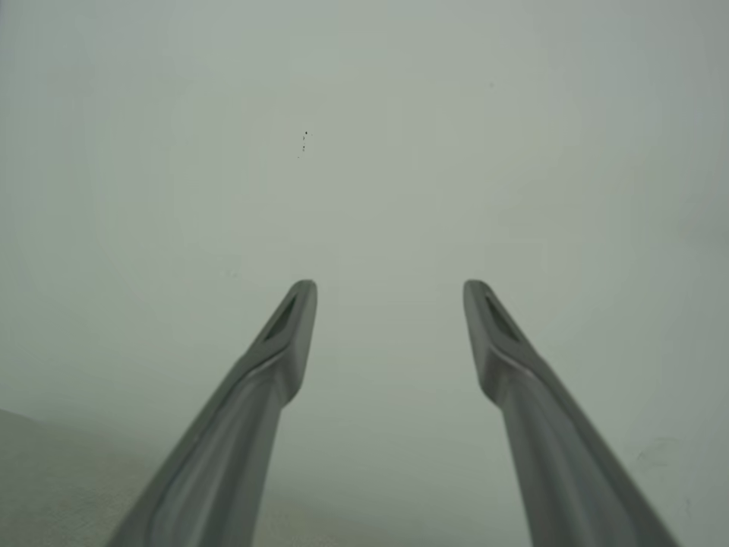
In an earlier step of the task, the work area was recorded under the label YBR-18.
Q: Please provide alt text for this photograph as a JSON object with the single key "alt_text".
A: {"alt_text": "Two grey gripper fingers in front of a plain, pale surface with a few small dark marks."}
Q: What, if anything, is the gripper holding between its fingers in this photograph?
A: Nothing
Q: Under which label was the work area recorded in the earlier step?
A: The work area was recorded under the label YBR-18.
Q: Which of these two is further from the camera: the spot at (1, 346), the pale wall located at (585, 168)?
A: The spot at (1, 346).
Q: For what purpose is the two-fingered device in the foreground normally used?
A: It is normally used for grasping and moving objects.
